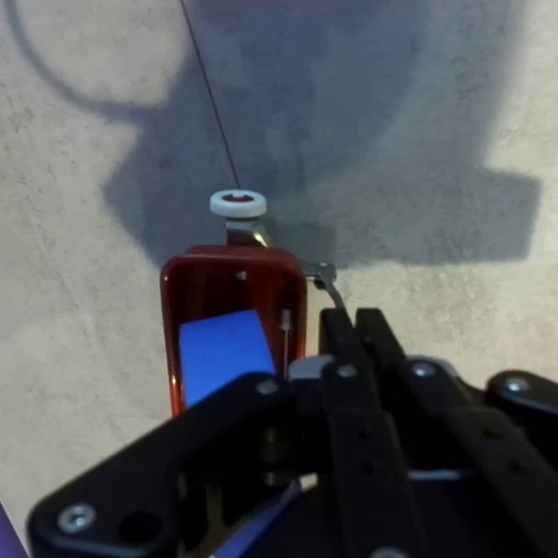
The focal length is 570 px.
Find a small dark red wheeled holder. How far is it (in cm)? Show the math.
Pixel: (241, 276)
Edges: (162, 306), (306, 292)
Size in pixels = sqrt((306 - 162)**2 + (306 - 292)**2) = 145 px
Physical size ~ 4.6 cm
Distance = focal length * physical size / size in pixels = 570 * 4.6 / 145 = 18.1 cm
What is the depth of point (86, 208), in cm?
26.3
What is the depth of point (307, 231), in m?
0.23
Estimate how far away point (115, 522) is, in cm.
8.4
